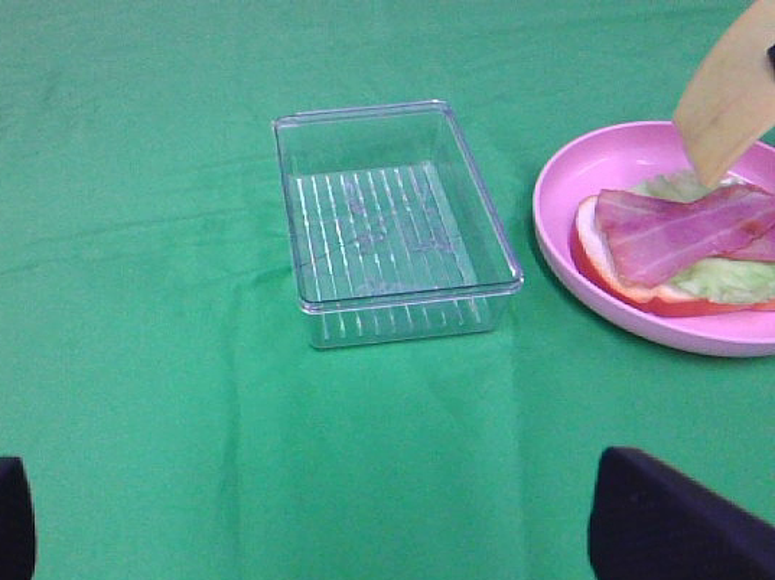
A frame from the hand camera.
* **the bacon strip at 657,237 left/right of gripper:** right
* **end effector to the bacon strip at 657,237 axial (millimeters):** 344
